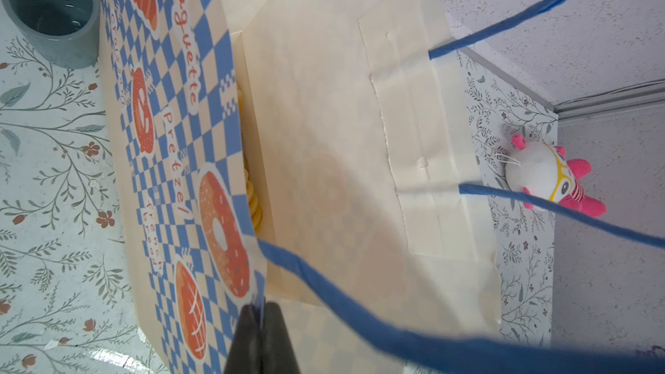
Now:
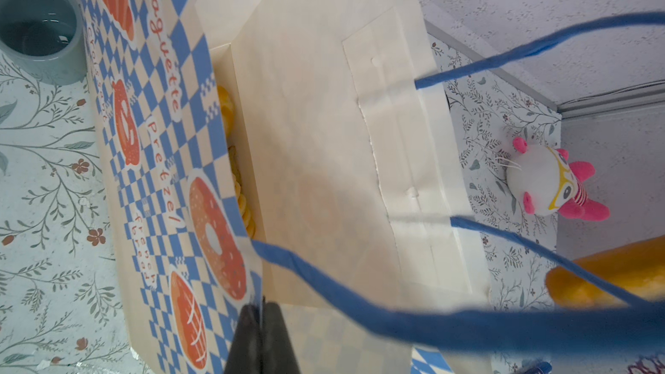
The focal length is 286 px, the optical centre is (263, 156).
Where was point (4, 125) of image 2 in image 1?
[17, 106]
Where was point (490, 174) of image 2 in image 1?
[489, 170]
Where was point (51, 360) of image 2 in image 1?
[59, 340]
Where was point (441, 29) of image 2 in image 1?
hidden
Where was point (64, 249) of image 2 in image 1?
[74, 230]
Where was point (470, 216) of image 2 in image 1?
[479, 181]
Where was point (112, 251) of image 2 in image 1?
[121, 234]
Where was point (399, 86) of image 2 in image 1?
[413, 58]
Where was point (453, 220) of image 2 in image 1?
[462, 186]
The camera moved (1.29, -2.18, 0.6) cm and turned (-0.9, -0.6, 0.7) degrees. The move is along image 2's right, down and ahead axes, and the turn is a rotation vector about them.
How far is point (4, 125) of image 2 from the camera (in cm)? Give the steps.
Match in image 1: (17, 106)
Lens distortion: small
With the camera's turn undone = (17, 106) rotated by (0.9, 0.6, -0.7) degrees = (21, 105)
Parallax in y = 105 - 125 = -20 px
Pixels from centre = 105 - 156 = -51 px
Depth = (focal length × move down - pixels from centre × move ahead) / parallax = (286 × (-2.18) - (-51) × 0.6) / (-20) = (-623.48 - (-30.6)) / (-20) = -592.88 / (-20) = 29.6 cm
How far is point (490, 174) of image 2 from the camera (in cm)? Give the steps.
Match in image 1: (489, 170)
Lens distortion: small
With the camera's turn undone = (489, 170) rotated by (0.9, 0.6, -0.7) degrees = (494, 163)
Parallax in y = 163 - 174 = -11 px
Pixels from centre = 163 - 156 = 7 px
Depth = (focal length × move down - pixels from centre × move ahead) / parallax = (286 × (-2.18) - 7 × 0.6) / (-11) = (-623.48 - 4.2) / (-11) = -627.68 / (-11) = 57.1 cm
